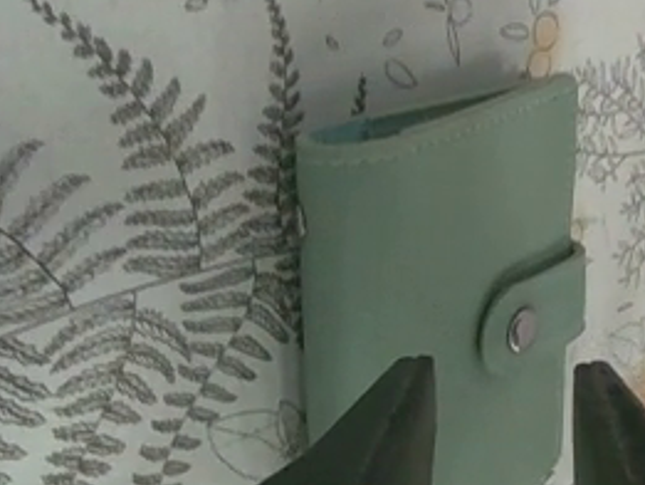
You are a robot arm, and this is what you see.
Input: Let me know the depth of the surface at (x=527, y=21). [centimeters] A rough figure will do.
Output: The depth is 24 cm.
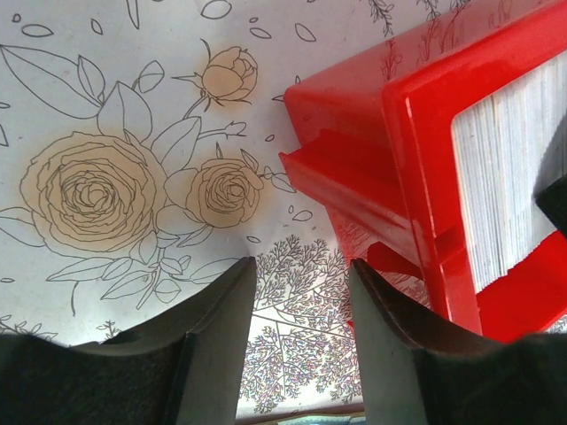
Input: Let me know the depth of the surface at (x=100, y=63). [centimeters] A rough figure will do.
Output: The depth is 11 cm.
